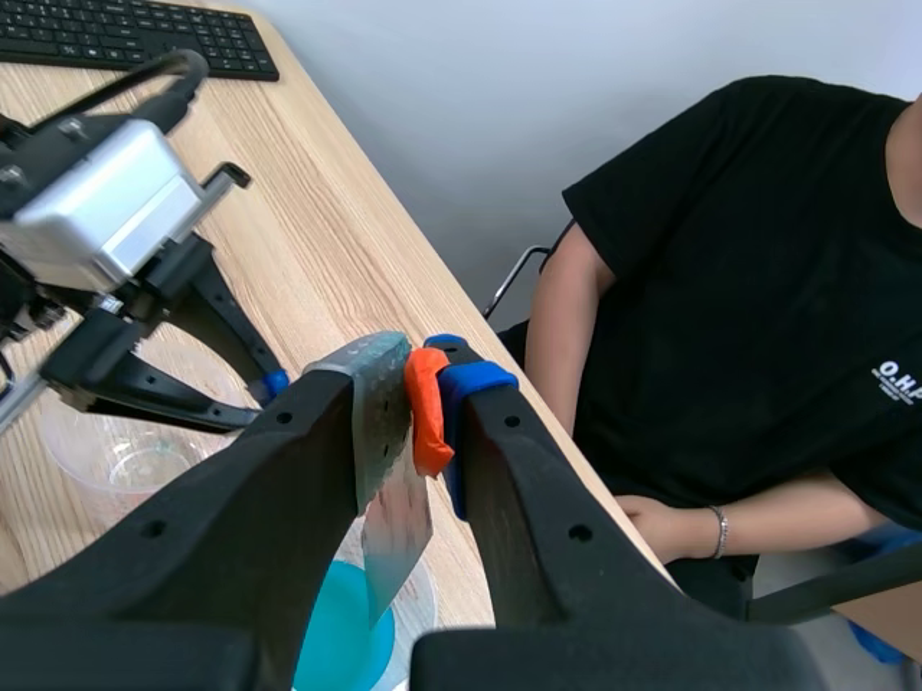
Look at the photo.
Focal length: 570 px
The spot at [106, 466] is 0 mm above the table.
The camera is 390 mm above the table.
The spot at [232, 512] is 319 mm above the table.
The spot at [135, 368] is 194 mm above the table.
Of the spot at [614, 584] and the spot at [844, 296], the spot at [614, 584] is higher.
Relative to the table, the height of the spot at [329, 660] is 20 mm.
